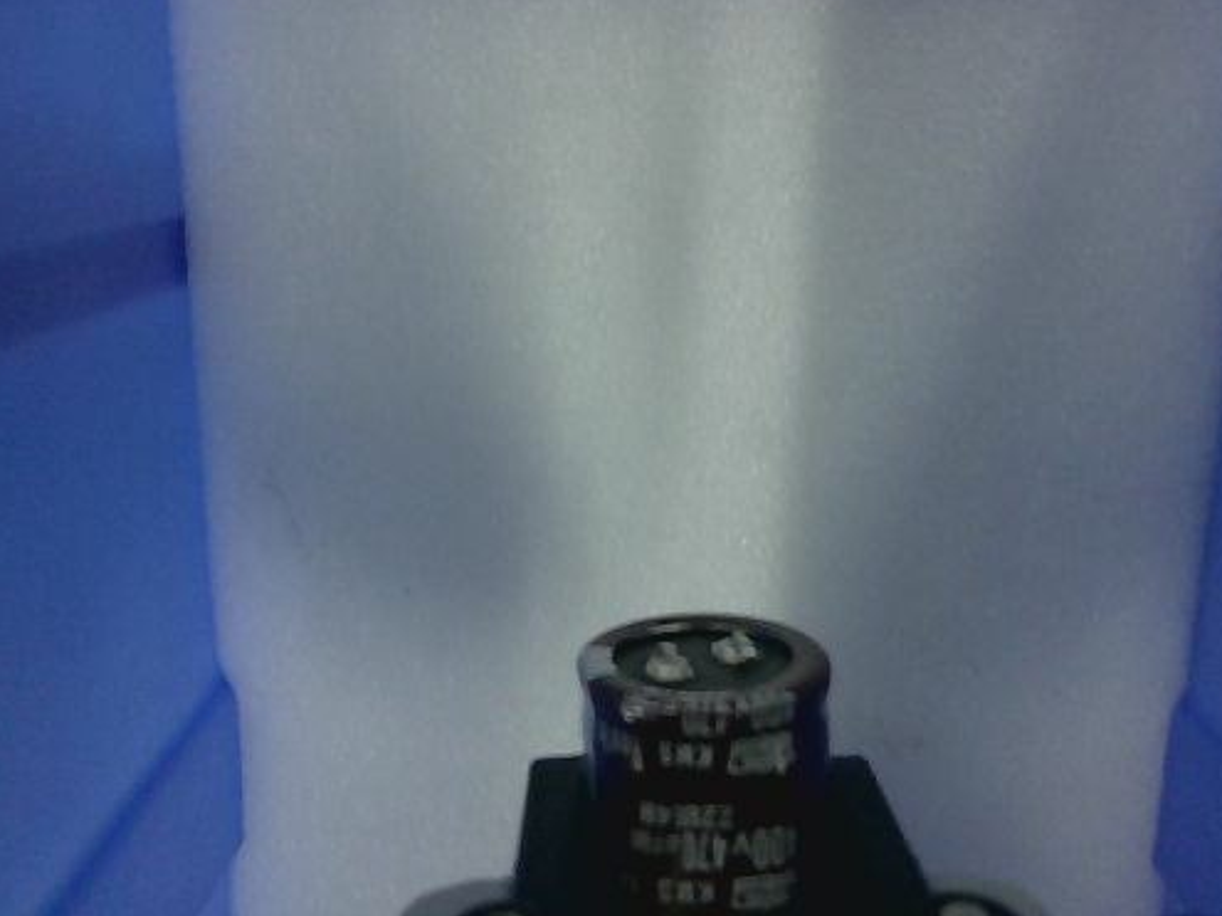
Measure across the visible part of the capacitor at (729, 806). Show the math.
True size ≈ 2.7 cm
Edge pixels: (591, 806), (823, 806)
Apparent size = 823 - 591 = 232 px
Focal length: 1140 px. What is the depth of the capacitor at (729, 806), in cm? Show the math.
Distance from the camera = focal length * true size / apparent size = 1140 * 2.7 / 232 = 13.3 cm
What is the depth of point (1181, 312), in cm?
20.3
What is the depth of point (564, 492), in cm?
21.2
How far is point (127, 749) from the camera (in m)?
0.188
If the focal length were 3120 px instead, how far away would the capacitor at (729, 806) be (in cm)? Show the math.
Distance from the camera = focal length * true size / apparent size = 3120 * 2.7 / 232 = 36.3 cm
